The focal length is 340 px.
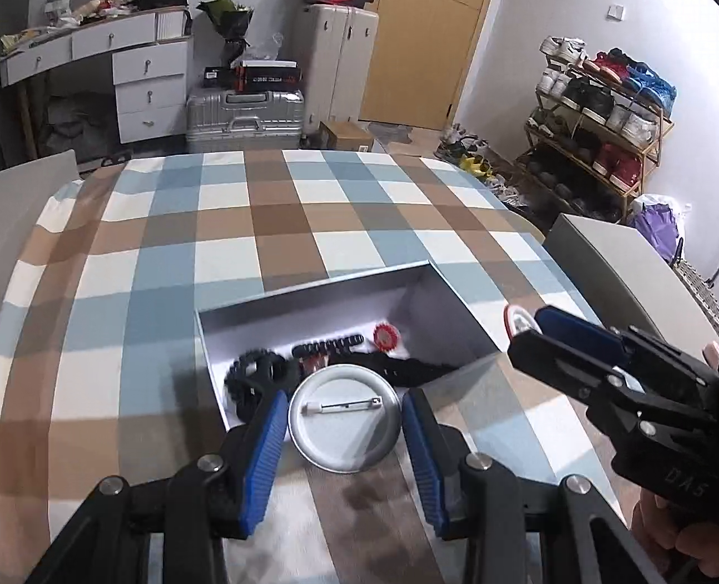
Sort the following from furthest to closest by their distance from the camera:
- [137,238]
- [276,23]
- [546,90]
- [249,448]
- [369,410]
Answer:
[276,23]
[546,90]
[137,238]
[369,410]
[249,448]

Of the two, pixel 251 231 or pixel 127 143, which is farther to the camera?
pixel 127 143

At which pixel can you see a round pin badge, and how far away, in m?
(344, 424), 0.118 m

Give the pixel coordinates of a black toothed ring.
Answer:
(255, 371)

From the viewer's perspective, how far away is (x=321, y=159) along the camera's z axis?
0.518 meters

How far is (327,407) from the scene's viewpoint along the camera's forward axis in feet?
0.391

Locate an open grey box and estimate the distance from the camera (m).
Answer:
[288,318], 0.238 m

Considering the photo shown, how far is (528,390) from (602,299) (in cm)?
25.4

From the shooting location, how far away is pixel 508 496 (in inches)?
2.41

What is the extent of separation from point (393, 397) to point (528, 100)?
2.191 m

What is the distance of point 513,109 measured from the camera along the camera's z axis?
1.774m

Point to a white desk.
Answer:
(144, 74)

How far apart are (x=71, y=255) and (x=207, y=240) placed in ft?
0.542

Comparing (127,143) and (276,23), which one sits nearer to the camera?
(127,143)

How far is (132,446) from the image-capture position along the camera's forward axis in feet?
0.573

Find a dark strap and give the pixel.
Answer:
(411, 369)

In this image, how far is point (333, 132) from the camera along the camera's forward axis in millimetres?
1352

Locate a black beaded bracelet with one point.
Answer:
(327, 347)

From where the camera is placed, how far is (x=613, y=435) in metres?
0.088

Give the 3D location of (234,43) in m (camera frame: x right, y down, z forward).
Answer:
(-0.596, -1.258, 1.292)

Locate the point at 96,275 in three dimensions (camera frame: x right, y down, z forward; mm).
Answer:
(-260, -22, 266)

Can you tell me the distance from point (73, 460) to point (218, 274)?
8.21 inches

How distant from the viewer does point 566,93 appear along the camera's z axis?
3.644 ft
